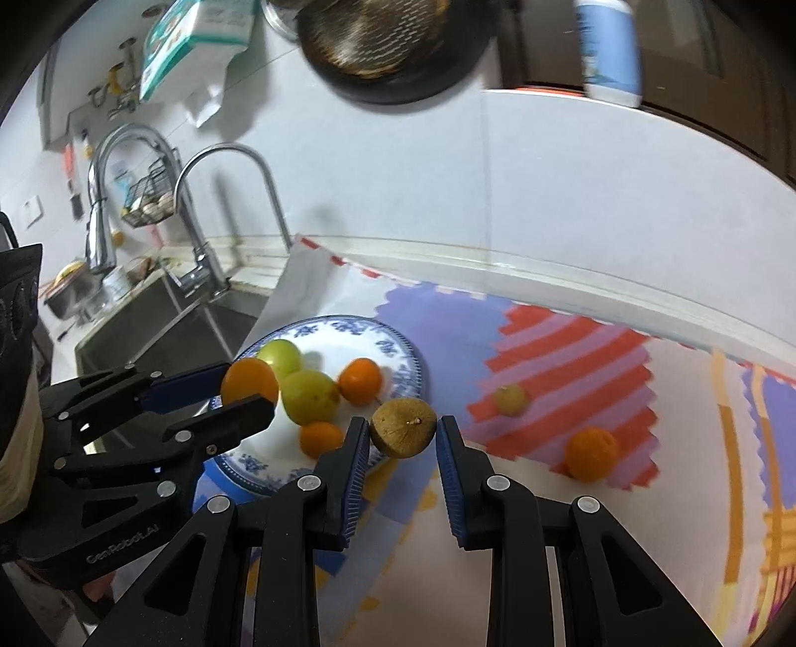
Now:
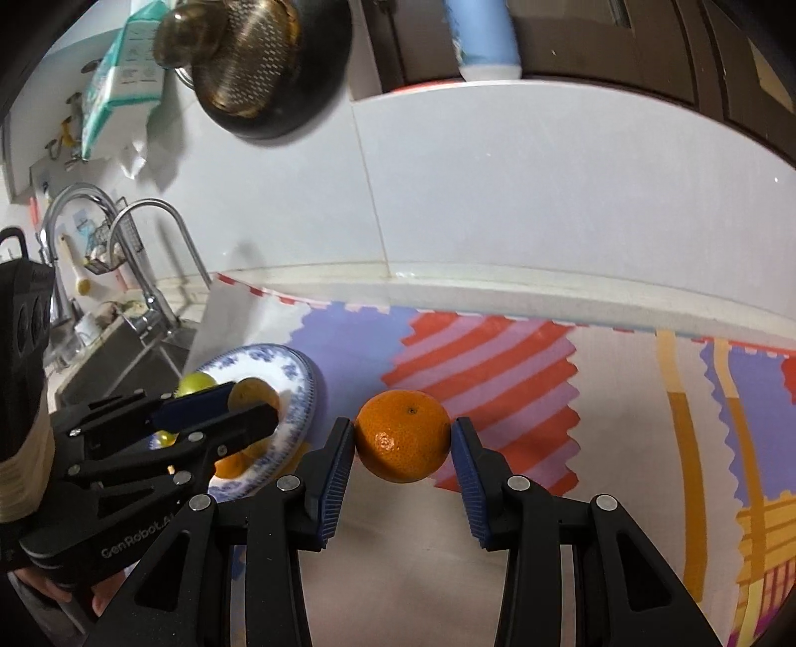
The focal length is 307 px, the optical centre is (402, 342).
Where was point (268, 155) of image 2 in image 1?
[375, 121]
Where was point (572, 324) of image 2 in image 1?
[648, 335]
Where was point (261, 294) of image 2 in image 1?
[341, 263]
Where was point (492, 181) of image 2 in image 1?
[606, 195]
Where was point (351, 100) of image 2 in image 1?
[481, 87]
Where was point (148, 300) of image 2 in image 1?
[198, 257]
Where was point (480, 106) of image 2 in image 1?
[607, 126]
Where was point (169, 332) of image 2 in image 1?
[217, 293]
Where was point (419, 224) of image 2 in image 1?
[530, 220]
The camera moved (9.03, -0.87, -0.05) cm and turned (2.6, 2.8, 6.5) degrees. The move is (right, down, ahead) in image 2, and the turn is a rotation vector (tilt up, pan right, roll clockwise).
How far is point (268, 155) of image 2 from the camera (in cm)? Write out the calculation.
Match in image 1: (375, 121)
Lens distortion: too large to triangulate
Depth ≈ 29.6 cm
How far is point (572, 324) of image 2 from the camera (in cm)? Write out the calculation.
Match in image 1: (648, 335)
Lens distortion: too large to triangulate
Depth ≈ 28.6 cm
